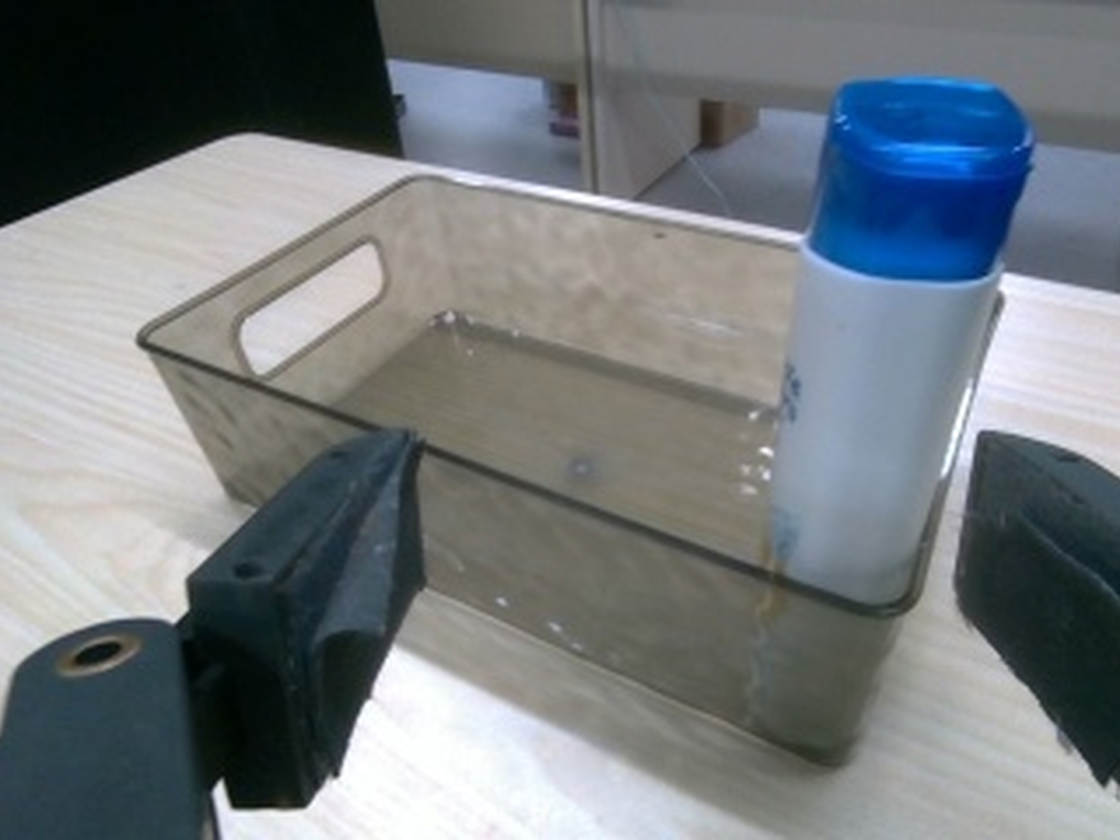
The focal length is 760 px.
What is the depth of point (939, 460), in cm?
15.0
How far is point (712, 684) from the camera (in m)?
0.214
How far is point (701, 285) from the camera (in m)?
0.322
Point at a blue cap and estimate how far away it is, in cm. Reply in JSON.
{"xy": [925, 152], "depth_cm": 11.7}
